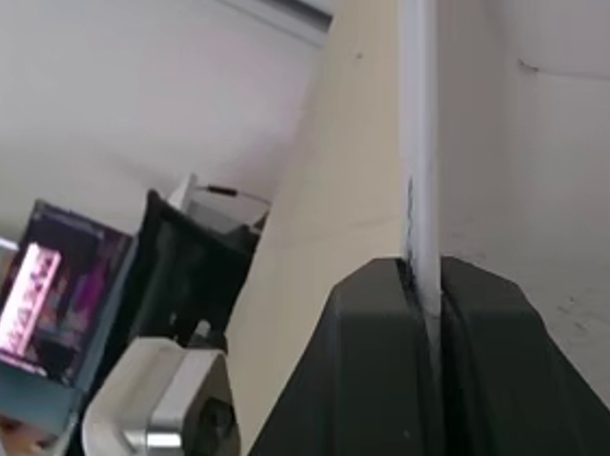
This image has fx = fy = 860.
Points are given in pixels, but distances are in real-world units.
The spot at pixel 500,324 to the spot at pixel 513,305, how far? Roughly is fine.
roughly 4 millimeters
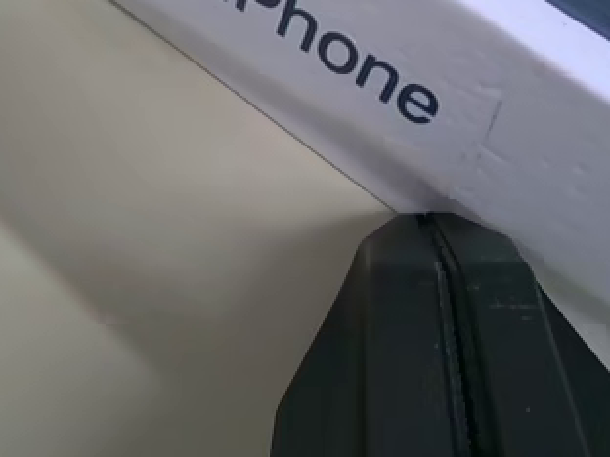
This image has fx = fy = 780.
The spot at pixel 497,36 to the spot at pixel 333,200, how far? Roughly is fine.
roughly 40 millimeters
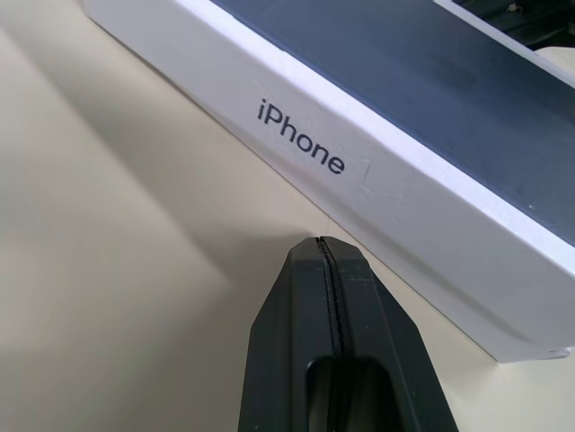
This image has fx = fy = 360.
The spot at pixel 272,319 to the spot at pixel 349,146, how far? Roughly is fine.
roughly 44 millimeters
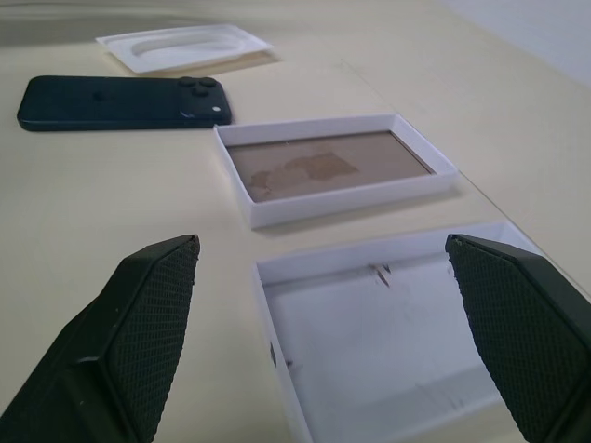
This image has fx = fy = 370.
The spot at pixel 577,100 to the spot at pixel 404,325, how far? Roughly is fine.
roughly 431 millimeters
